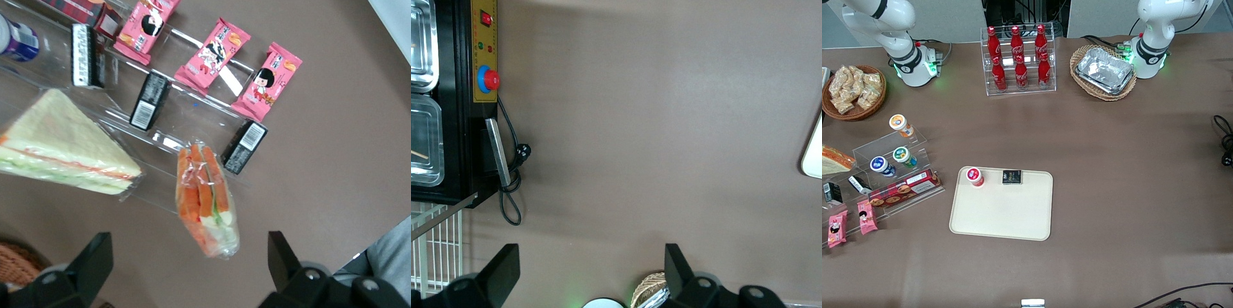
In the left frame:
| the sandwich seen at (207, 199) forward offset from the jaw tips along the gripper's axis | 100 mm |
| the sandwich seen at (207, 199) lateral position vs fingertips | right: 7 mm |
